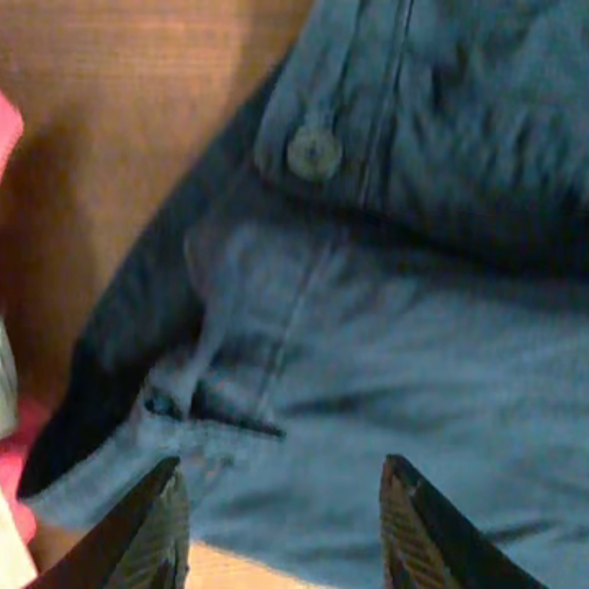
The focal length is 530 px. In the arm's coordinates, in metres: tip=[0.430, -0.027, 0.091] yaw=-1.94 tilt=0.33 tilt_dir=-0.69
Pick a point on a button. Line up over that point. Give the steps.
Button: at (314, 151)
Spot straight below the gripper: (258, 350)
Offset right in the picture: about 0.020 m
Offset up in the picture: about 0.070 m
Picture right, in the arm's axes = (cos(yaw), sin(yaw)) = (cos(-1.94), sin(-1.94)) = (-0.361, -0.933)
Picture up, in the arm's axes = (-sin(yaw), cos(yaw)) = (0.933, -0.361)
Move = offset right * picture right + offset up * picture up = 0.020 * (-0.361, -0.933) + 0.070 * (0.933, -0.361) = (0.058, -0.044) m
Target = tip + move = (0.430, -0.027) + (0.058, -0.044) = (0.488, -0.071) m
Length of the move = sqrt(0.058^2 + (-0.044)^2) = 0.073 m
Lined up already (within 0.02 m)? 0.073 >= 0.02, so no
